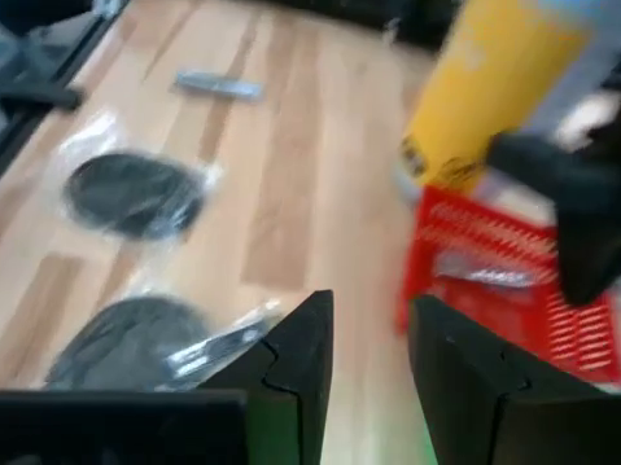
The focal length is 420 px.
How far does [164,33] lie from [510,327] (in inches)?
17.77

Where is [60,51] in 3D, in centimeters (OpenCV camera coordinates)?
(-23.7, -17.3, 40.9)

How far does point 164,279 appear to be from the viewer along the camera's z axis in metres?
0.29

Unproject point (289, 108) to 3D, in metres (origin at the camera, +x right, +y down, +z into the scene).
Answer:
(-0.021, -0.127, 0.430)

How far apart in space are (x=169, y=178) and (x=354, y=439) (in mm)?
236

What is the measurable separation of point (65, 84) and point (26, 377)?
0.26 metres

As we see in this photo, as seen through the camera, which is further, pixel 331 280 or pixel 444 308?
pixel 331 280

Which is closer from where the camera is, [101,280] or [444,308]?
[444,308]

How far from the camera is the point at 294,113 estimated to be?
42.6 cm

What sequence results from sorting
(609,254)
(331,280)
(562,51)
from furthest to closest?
(331,280), (562,51), (609,254)

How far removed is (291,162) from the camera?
38.4 cm

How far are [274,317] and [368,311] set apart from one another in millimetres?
70

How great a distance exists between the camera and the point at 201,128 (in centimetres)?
38.7

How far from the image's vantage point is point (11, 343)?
25.2 centimetres

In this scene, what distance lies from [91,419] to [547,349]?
13.92 inches

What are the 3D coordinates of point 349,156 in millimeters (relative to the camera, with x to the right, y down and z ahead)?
(38, -74, 405)

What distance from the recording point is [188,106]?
15.78 inches

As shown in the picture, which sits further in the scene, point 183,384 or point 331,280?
point 331,280

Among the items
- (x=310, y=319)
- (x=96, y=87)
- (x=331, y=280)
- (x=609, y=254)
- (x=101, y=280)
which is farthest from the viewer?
(x=96, y=87)

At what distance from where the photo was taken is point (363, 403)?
270 millimetres

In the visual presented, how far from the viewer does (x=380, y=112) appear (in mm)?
455

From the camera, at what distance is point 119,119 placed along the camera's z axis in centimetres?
37.3

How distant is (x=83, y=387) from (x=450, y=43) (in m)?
0.33
